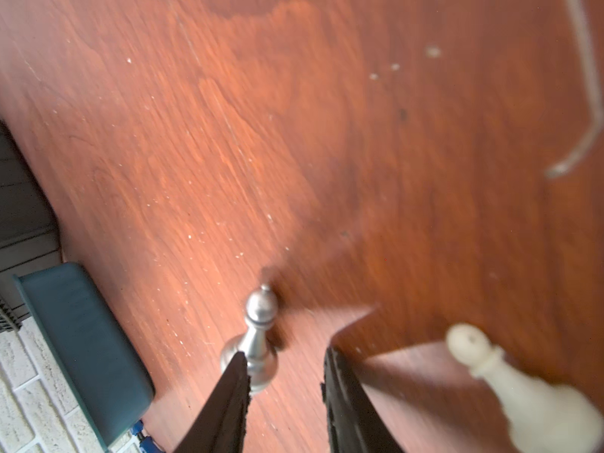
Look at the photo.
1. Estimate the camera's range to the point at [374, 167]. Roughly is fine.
Depth: 6 cm.
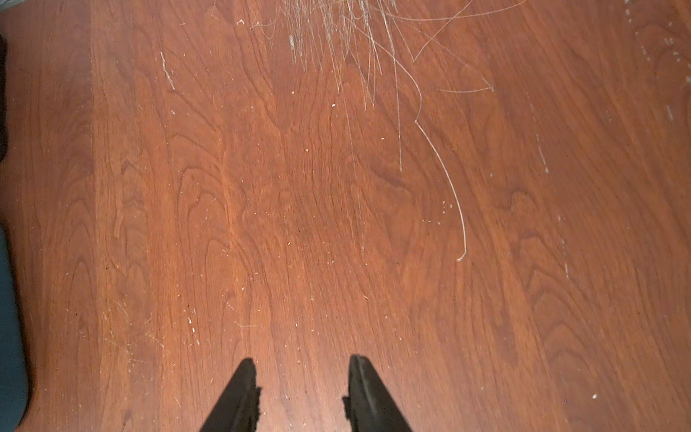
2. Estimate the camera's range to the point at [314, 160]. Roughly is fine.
Depth: 27 cm.
